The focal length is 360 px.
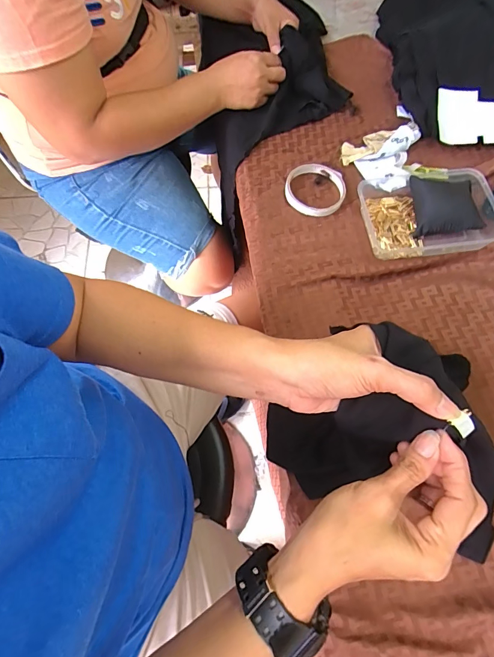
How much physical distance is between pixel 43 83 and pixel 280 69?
0.332m

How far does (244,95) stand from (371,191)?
0.802ft

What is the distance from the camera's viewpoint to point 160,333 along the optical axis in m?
0.306

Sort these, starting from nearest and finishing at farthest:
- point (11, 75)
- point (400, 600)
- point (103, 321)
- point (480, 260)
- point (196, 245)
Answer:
point (103, 321) → point (400, 600) → point (11, 75) → point (480, 260) → point (196, 245)

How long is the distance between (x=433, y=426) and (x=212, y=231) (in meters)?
0.570

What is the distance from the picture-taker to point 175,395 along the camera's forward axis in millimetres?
525

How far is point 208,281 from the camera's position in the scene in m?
0.724

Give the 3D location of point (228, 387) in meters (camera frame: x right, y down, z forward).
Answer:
(-0.015, 0.048, 0.298)

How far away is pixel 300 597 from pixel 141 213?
622 millimetres

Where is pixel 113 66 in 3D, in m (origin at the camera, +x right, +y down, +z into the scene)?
(-0.200, -0.397, 0.542)

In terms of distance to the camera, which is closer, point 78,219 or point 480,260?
point 480,260

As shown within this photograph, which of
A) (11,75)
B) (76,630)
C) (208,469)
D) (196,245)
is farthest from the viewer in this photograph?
(196,245)

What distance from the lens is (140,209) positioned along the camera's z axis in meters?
0.668

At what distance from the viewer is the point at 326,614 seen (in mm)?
256

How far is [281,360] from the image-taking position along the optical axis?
0.260 m

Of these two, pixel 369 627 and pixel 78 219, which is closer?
pixel 369 627

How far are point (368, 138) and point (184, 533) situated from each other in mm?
606

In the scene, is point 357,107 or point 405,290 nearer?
point 405,290

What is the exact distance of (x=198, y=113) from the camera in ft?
1.787

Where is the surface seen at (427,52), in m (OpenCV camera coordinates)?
(0.275, -0.421, 0.533)

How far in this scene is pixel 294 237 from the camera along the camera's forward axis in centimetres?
48.6

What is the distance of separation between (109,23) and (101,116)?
0.448ft

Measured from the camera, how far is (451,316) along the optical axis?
18.07 inches
